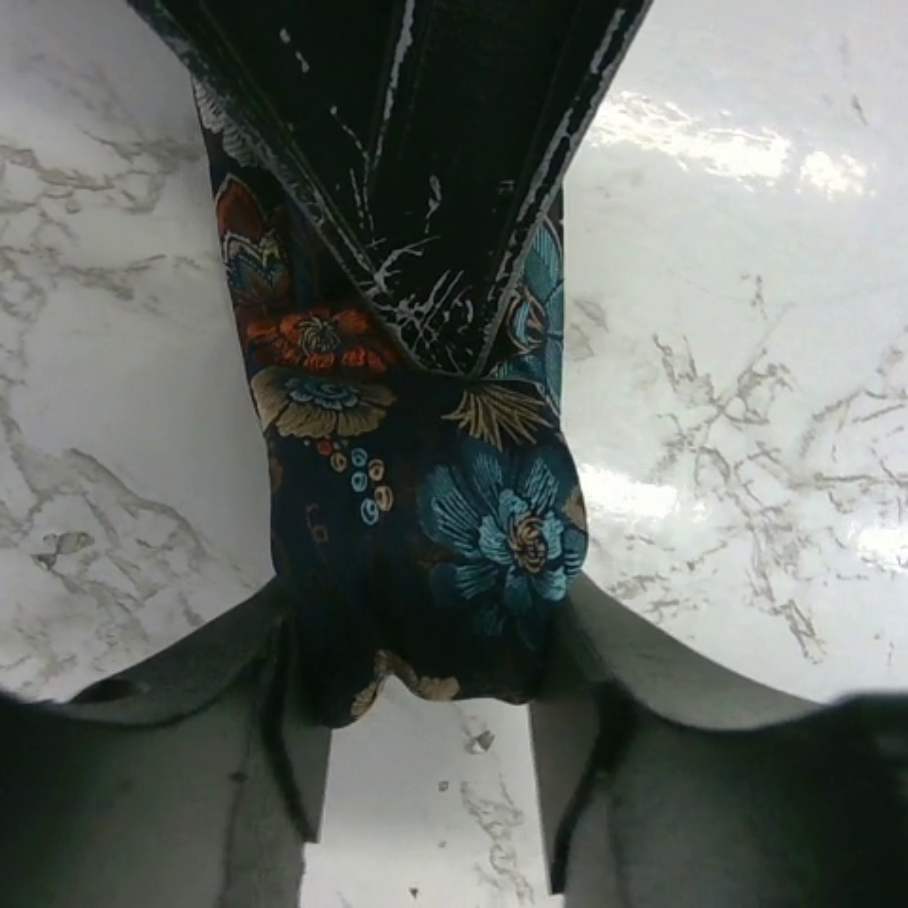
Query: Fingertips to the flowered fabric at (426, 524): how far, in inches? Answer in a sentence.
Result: Measured at the fingertips, my distance to the flowered fabric is 1.8 inches.
